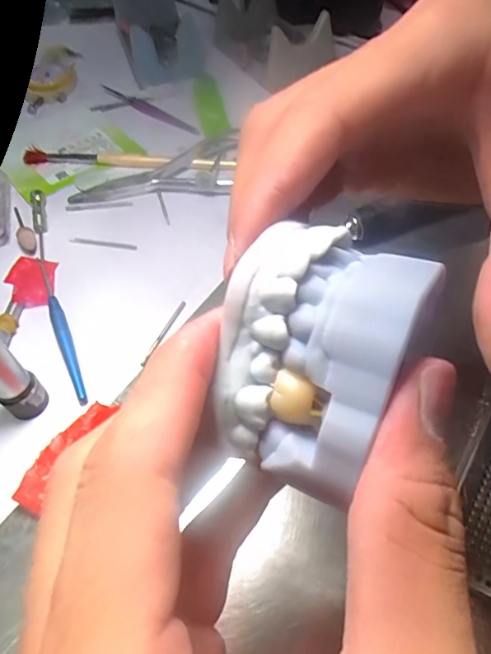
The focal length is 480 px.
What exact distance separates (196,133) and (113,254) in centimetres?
13.2

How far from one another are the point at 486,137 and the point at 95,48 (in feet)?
1.40

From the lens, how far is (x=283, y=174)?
0.383 ft

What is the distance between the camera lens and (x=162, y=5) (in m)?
0.45

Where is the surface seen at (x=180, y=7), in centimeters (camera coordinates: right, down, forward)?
(-6.7, -33.1, 49.6)

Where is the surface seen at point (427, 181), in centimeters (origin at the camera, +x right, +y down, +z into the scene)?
(7.1, -5.7, 18.6)

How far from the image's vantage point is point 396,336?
92 mm

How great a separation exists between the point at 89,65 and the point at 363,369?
0.44 meters

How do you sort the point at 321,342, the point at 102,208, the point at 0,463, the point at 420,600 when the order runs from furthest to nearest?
the point at 102,208 → the point at 0,463 → the point at 321,342 → the point at 420,600

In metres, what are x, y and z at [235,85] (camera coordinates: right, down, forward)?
(-0.009, -0.216, 0.427)

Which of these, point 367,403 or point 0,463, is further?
point 0,463

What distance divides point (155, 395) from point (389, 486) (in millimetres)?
46

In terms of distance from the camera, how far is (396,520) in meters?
0.08

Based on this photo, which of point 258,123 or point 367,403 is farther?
point 258,123

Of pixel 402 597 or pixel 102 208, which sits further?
pixel 102 208

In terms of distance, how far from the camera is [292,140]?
118mm

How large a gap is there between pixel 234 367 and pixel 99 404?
0.475 feet

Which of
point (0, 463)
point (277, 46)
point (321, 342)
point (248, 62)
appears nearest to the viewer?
point (321, 342)

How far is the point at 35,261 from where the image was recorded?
28.8 cm

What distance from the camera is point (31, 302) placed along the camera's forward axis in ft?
0.88

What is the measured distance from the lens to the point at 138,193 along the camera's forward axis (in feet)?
1.05

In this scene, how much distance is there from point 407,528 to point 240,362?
1.86 inches

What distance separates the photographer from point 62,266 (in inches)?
11.35
